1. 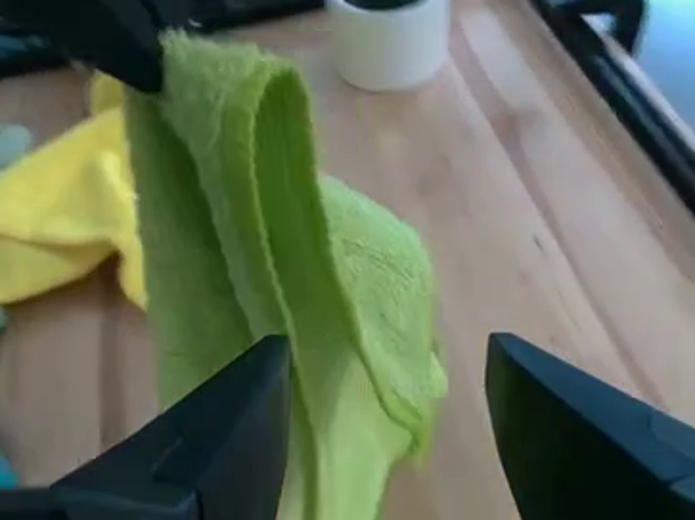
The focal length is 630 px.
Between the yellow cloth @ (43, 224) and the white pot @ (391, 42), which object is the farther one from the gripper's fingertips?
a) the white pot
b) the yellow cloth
a)
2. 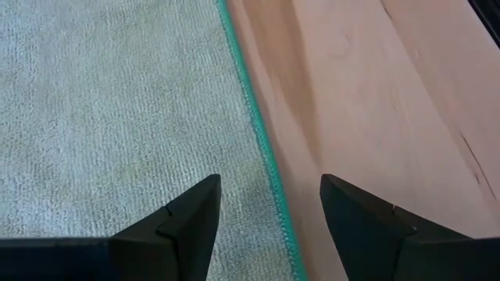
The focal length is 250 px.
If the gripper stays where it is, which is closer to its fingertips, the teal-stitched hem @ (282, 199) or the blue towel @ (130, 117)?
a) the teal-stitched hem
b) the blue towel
a)
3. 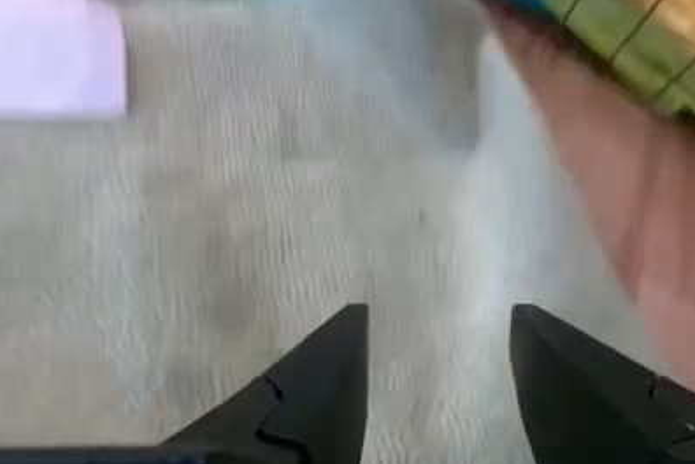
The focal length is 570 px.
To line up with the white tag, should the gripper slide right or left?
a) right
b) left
b)
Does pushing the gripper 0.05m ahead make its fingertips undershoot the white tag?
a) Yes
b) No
a)
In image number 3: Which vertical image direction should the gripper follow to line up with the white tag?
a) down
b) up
b)
